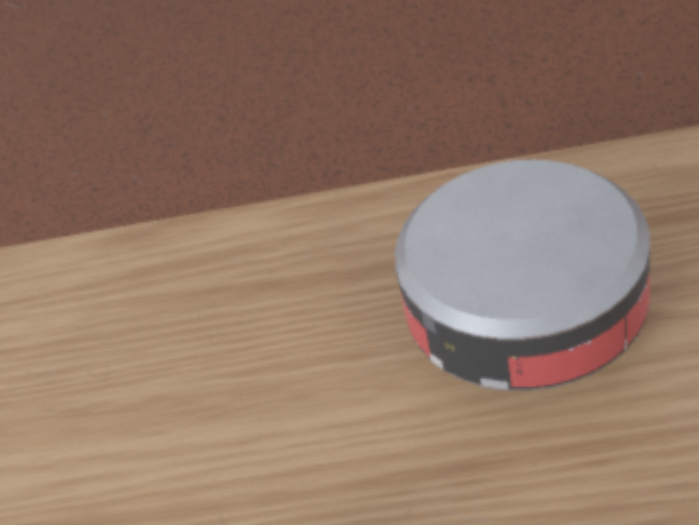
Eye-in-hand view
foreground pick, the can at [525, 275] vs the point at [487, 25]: The can at [525, 275].
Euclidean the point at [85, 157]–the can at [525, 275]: 24 cm.
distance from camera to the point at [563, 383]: 40 cm.
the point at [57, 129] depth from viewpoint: 57 cm.
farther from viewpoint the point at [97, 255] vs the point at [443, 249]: The point at [97, 255].
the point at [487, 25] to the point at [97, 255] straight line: 21 cm.
